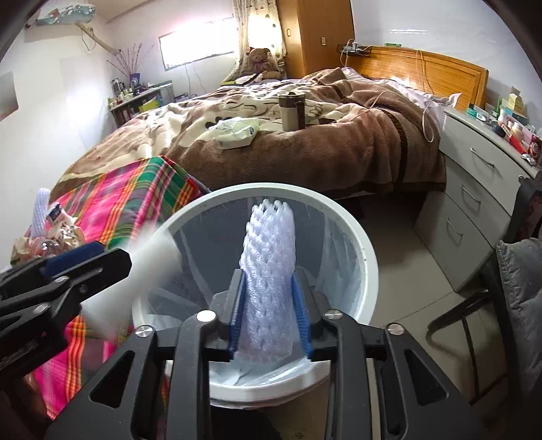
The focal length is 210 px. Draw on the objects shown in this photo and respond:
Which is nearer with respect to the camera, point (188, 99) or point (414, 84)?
point (414, 84)

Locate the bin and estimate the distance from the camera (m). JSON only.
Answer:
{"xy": [367, 245], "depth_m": 0.173}

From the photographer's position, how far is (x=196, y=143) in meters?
0.569

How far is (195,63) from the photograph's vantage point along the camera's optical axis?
1.854 metres

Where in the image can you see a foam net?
(268, 250)

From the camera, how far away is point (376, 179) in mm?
565

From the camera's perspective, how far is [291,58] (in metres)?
1.696

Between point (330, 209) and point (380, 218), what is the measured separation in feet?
2.577

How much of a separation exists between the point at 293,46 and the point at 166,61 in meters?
1.517

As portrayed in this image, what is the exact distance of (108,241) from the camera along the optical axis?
0.228 metres

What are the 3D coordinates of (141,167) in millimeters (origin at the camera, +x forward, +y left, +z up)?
(386, 272, 127)

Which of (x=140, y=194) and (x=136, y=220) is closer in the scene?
(x=136, y=220)

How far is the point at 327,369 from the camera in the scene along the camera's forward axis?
4.25 inches

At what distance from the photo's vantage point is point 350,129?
1.706ft

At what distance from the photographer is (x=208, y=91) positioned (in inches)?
83.64

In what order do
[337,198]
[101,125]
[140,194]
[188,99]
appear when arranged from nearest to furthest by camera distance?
[140,194]
[337,198]
[101,125]
[188,99]

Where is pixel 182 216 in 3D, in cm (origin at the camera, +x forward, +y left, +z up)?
(24.0, 10.3, 1.1)

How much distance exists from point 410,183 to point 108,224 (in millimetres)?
825

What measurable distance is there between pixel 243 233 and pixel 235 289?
0.201m
